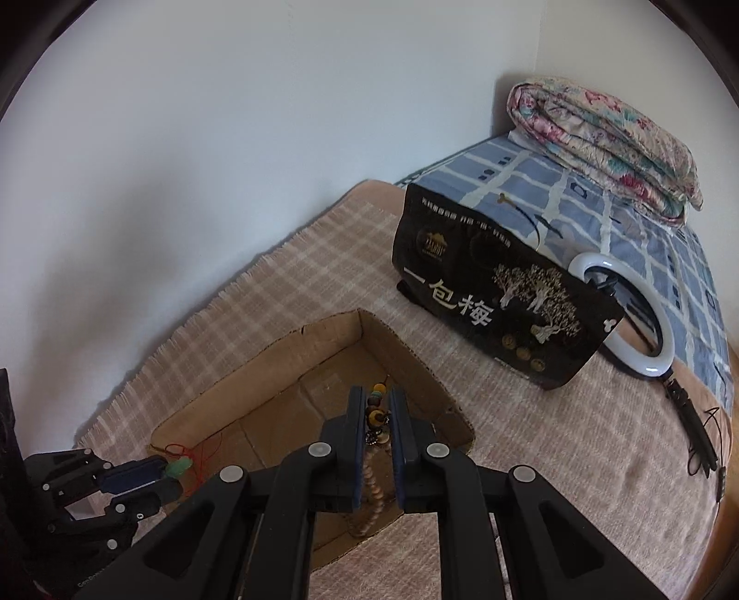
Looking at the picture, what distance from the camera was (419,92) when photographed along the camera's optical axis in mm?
434

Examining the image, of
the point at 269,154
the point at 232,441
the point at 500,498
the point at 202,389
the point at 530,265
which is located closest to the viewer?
the point at 500,498

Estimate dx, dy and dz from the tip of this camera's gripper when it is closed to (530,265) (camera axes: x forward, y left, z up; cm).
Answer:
(8.0, -13.1, 8.3)

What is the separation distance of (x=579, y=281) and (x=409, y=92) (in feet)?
1.585

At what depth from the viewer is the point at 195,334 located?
32.2 centimetres

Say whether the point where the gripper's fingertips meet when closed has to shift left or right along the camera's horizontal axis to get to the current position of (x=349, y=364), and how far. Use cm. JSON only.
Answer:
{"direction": "left", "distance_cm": 2.4}

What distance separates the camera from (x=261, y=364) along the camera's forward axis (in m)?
0.246

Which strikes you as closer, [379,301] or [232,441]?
[232,441]

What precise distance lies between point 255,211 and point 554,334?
39.6cm

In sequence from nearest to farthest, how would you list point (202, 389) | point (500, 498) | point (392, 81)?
point (500, 498) → point (202, 389) → point (392, 81)

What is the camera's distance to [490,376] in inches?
11.37

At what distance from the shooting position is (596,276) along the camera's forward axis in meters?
0.366

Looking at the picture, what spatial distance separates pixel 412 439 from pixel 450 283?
8.76 inches

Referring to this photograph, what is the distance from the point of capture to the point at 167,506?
15.6cm

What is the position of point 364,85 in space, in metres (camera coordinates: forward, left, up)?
(0.341, 0.011, 0.379)

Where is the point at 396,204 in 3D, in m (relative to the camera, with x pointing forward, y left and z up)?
(0.454, -0.042, 0.197)

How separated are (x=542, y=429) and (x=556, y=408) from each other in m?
0.033

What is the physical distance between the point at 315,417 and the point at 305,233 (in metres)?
0.282

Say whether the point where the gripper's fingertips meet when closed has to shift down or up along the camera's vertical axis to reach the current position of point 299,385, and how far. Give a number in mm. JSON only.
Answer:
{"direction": "down", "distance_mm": 30}

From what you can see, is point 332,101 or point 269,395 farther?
point 332,101

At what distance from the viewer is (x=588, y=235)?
1.485 feet

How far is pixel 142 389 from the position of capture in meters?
0.280

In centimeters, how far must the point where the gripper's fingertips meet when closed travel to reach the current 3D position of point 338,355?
17.3

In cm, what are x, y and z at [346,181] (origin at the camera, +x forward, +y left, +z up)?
(45.8, 4.5, 24.6)

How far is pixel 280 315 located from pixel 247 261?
0.406 ft

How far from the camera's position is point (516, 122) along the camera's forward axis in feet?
2.178

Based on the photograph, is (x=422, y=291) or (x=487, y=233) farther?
(x=422, y=291)
